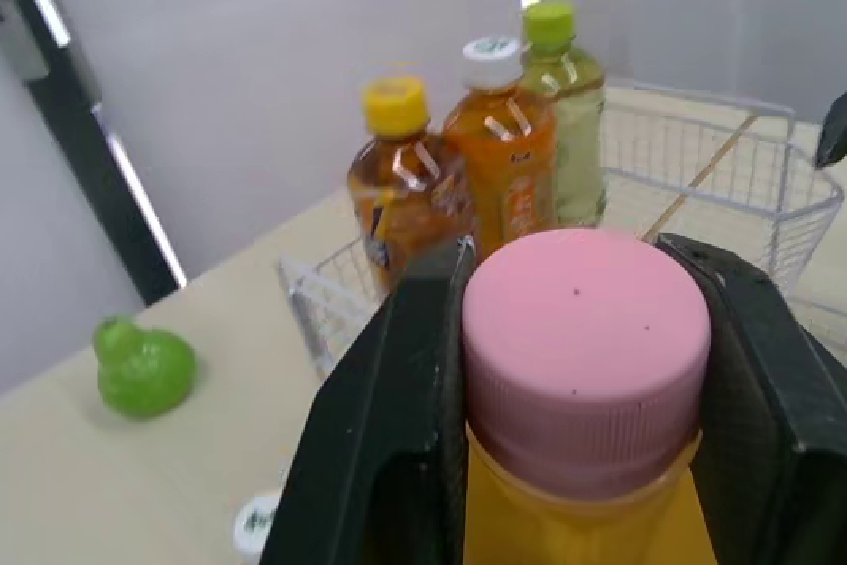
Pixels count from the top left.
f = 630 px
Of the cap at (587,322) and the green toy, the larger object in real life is the green toy.
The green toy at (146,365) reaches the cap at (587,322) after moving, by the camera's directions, 0.306 m to the right, 0.127 m up and 0.431 m back.
